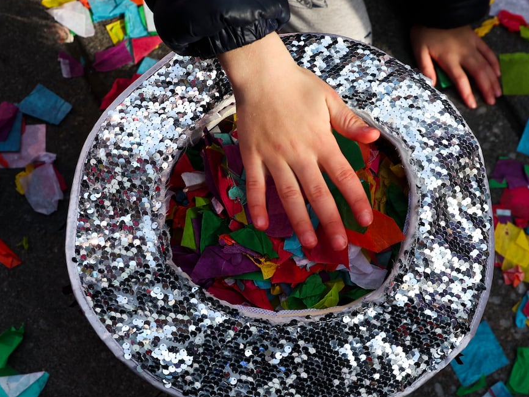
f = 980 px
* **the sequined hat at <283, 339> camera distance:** 64 cm
